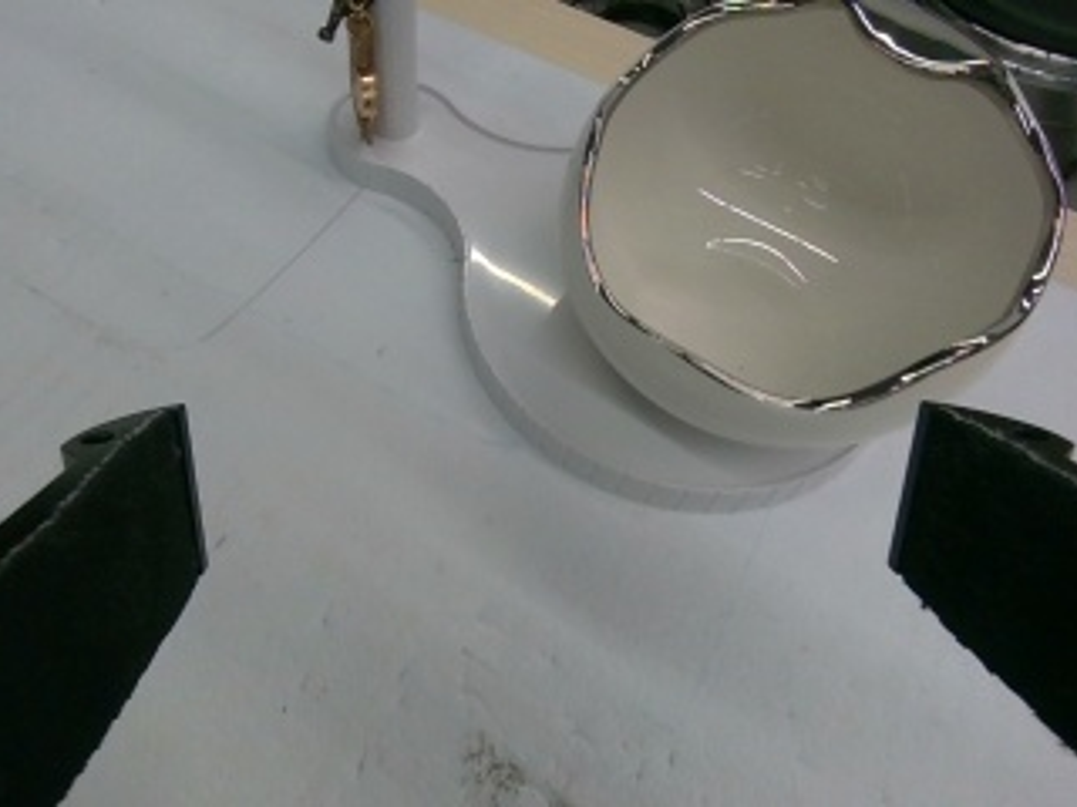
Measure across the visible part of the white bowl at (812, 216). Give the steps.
Physical size ≈ 12.7 cm
Edges: (636, 387), (972, 52)
Size in the image = √((972 − 636)² + (387 − 52)²) = 474 px
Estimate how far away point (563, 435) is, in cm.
24.3
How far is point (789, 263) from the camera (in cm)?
24.8
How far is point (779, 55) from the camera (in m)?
0.217
